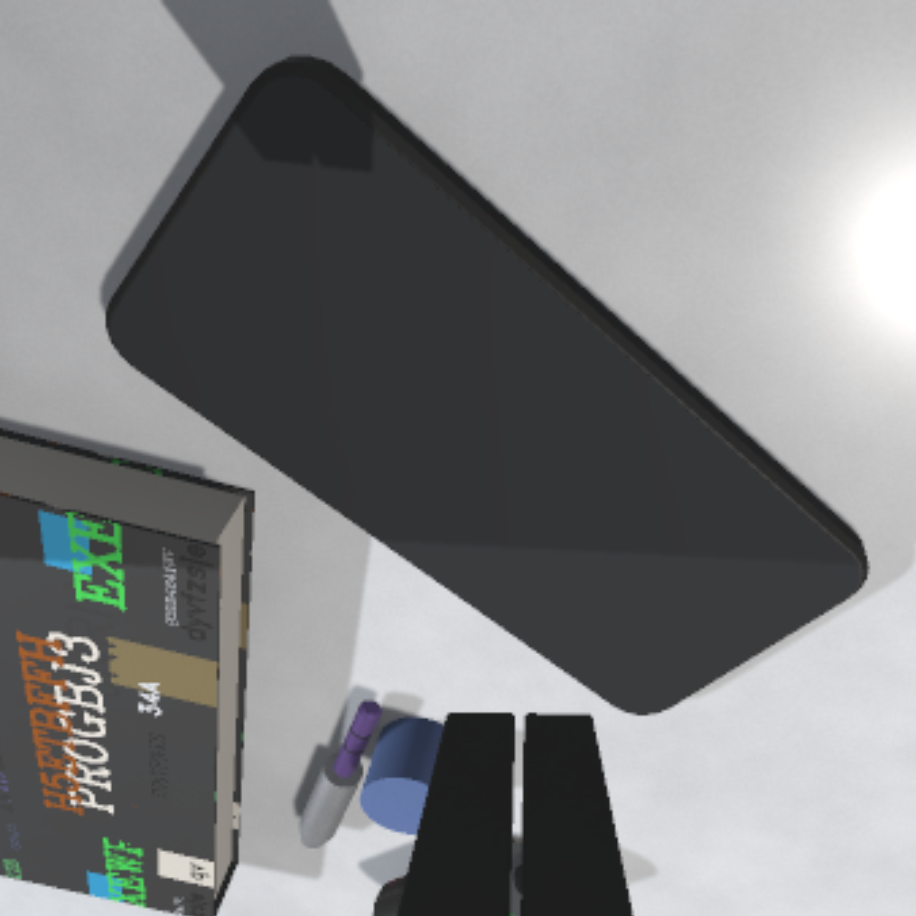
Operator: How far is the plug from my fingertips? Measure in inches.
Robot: roughly 7.1 in
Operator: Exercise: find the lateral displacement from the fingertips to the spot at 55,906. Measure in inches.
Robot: 6.9 in left
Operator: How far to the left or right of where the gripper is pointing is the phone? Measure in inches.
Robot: 0.4 in left
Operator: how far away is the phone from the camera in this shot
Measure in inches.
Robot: roughly 7.3 in
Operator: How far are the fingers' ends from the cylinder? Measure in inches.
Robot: roughly 6.0 in
